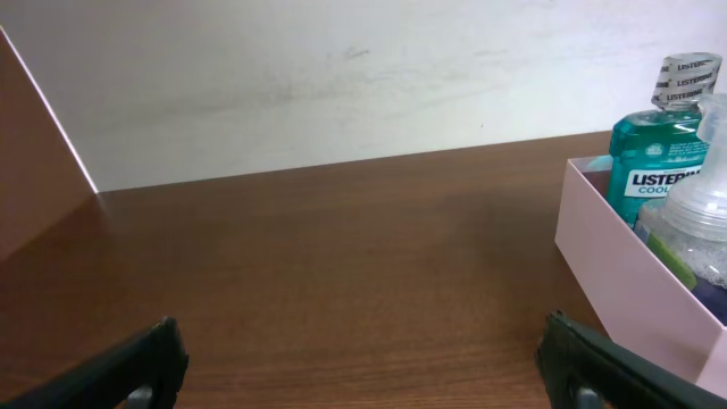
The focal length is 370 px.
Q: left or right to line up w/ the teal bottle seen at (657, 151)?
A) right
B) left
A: A
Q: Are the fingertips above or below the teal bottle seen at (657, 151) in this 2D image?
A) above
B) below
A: B
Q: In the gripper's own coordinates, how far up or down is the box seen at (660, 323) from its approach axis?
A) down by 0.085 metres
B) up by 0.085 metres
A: A
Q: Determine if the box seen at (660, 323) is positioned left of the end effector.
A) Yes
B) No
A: B
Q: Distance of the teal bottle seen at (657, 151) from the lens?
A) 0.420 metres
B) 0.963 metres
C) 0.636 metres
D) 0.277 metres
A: D
